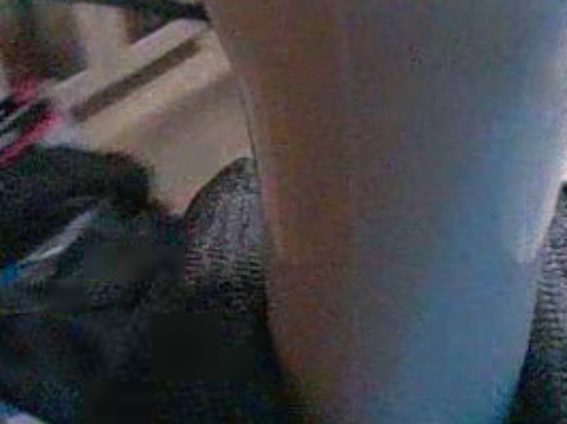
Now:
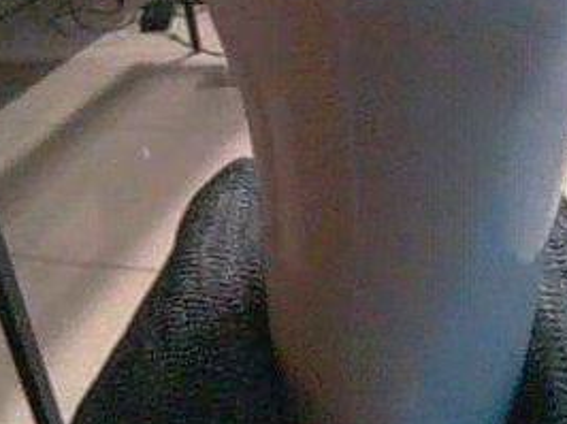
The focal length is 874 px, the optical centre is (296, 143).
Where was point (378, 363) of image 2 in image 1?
on the gripper
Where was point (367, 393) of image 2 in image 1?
on the gripper
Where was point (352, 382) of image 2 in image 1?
on the gripper
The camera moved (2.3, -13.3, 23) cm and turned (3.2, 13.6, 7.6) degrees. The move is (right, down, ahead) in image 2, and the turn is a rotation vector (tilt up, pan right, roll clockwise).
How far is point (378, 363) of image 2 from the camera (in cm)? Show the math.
Match in image 1: it moves with the camera, so can't triangulate
Depth by eye ≈ 6.0 cm
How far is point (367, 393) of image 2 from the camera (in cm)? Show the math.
Match in image 1: it moves with the camera, so can't triangulate
Depth by eye ≈ 6.2 cm
